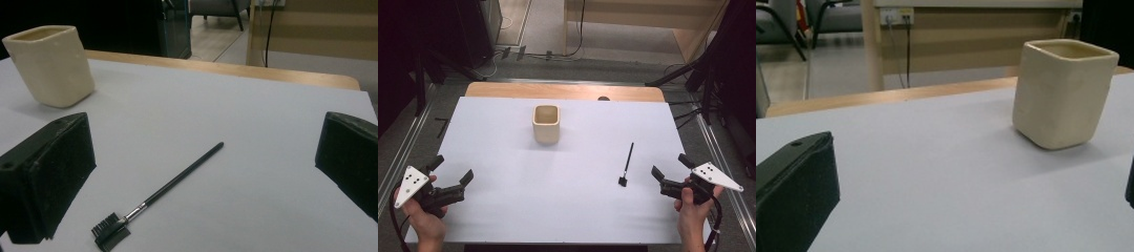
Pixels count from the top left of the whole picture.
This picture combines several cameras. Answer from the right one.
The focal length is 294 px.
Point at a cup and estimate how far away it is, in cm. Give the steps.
Location: (1062, 94)
Edge pixels: (1016, 83), (1103, 105)
Size in pixels = √((1103 − 1016)² + (105 − 83)²) = 90 px
Actual size ≈ 9.8 cm
Distance from the camera = focal length × actual size ÷ size in pixels = 294 × 9.8 ÷ 90 = 32.0 cm
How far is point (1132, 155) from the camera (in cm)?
34.1
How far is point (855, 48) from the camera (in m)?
3.615
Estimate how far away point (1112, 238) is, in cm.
23.1
